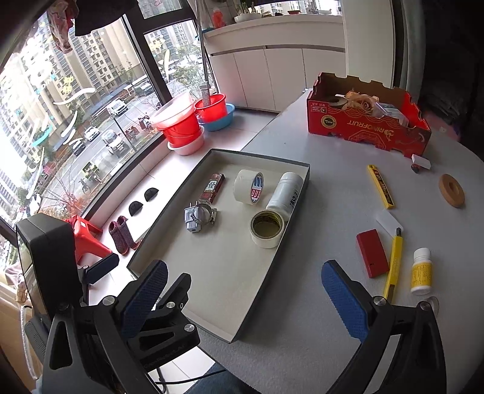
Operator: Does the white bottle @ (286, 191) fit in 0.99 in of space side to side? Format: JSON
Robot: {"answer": false}
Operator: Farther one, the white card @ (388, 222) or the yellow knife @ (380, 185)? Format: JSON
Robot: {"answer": "yellow knife"}
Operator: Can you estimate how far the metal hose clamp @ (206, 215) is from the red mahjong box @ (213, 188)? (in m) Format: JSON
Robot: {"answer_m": 0.057}
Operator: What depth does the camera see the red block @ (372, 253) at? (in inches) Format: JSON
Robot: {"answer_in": 8.3}
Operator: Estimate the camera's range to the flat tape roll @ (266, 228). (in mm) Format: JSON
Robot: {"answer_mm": 278}
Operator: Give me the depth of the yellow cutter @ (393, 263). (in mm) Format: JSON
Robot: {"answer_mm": 188}
